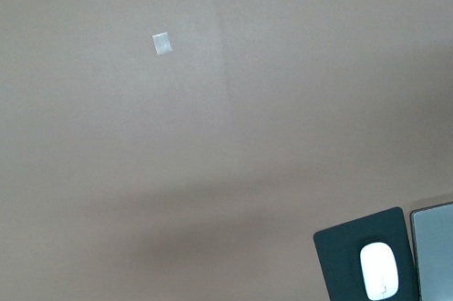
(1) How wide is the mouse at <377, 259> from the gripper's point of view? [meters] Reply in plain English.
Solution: The mouse at <377, 259> measures 0.058 meters across.
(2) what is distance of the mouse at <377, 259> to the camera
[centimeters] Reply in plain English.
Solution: In camera coordinates, the mouse at <377, 259> has a depth of 61.9 centimeters.
